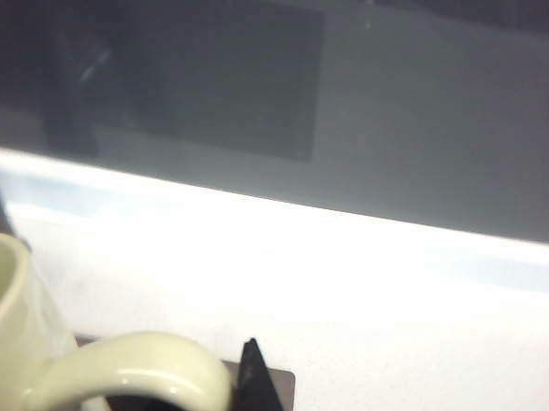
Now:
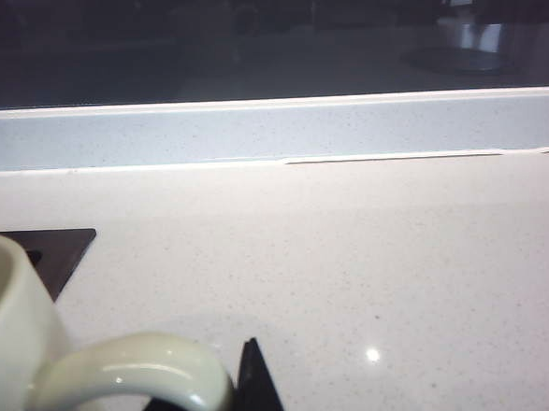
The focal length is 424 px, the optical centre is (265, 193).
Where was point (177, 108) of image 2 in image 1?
[363, 227]
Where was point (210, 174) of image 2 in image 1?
[376, 289]
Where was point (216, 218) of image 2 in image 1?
[399, 377]
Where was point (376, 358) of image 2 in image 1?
out of view
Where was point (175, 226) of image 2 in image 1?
[362, 382]
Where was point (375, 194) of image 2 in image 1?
[543, 370]
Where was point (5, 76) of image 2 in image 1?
[193, 156]
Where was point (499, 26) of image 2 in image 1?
out of view
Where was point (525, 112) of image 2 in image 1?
out of view
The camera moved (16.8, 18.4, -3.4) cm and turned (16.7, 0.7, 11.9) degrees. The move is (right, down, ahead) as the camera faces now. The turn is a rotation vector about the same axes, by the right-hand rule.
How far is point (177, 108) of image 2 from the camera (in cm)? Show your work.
In image 1: (363, 227)
Lens distortion: small
Corrected for the turn = (363, 227) rotated by (-16.7, -0.7, -11.9) degrees = (382, 334)
Shift in y = 334 - 108 = 226 px
Pixels from centre = 334 - 193 = 141 px
Depth = (focal length * move down - pixels from centre * move ahead) / shift = (424 * 18.4 - 141 * (-3.4)) / 226 = (7801.6 - (-479.4)) / 226 = 8281 / 226 = 36.6 cm
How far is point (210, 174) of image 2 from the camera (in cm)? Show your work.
In image 1: (376, 289)
Lens distortion: small
Corrected for the turn = (376, 289) rotated by (-16.7, -0.7, -11.9) degrees = (415, 402)
Shift in y = 402 - 174 = 228 px
Pixels from centre = 402 - 193 = 209 px
Depth = (focal length * move down - pixels from centre * move ahead) / shift = (424 * 18.4 - 209 * (-3.4)) / 228 = (7801.6 - (-710.6)) / 228 = 8512.2 / 228 = 37.3 cm
